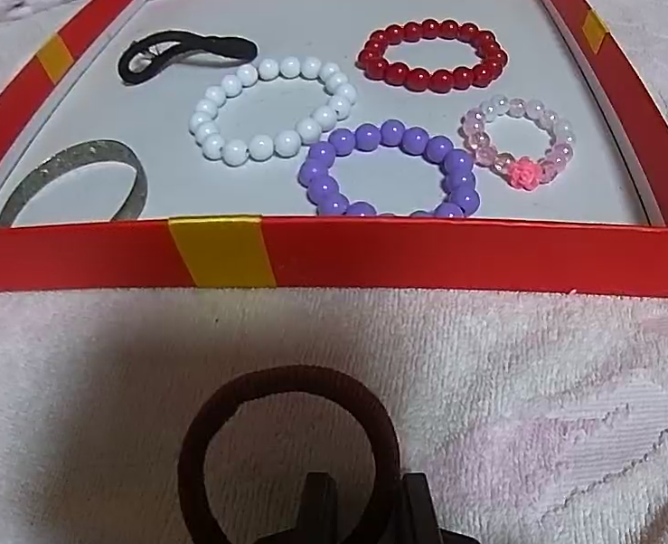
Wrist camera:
The distance from the camera to point (385, 502) is 11.7 centimetres.
A straight line from point (595, 345) to point (170, 386) would be 11.8 centimetres long.
Relative to the camera, point (415, 482) sits at a depth of 11.0 centimetres.
Point (595, 345) sits 14.3 centimetres from the camera.
